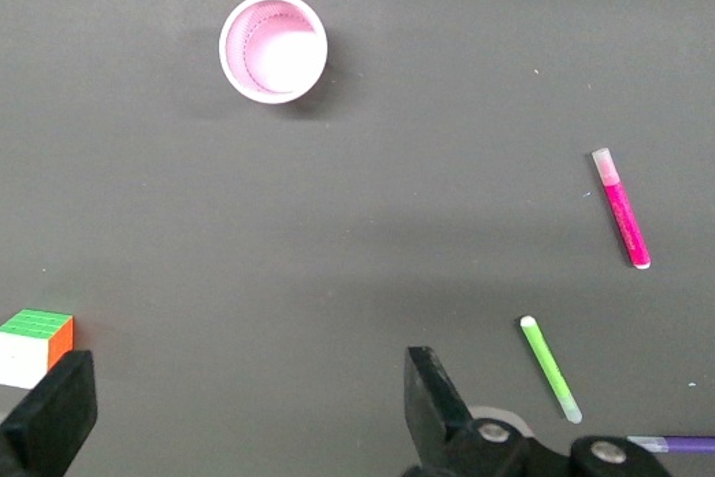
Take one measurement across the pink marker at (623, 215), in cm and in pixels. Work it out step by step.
Physical span ~ 12.9 cm
Opposite edges: (599, 150), (643, 267)
Apparent span = sqrt((643 - 599)**2 + (267 - 150)**2) = 125 px
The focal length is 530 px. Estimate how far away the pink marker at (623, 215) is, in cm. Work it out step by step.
Depth = focal length * physical span / apparent span = 530 * 12.9 / 125 = 54.7 cm
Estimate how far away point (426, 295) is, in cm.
56.6
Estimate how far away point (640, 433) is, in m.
0.575
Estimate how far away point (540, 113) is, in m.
0.525
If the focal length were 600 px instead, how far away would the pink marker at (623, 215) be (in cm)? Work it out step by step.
Depth = focal length * physical span / apparent span = 600 * 12.9 / 125 = 61.9 cm
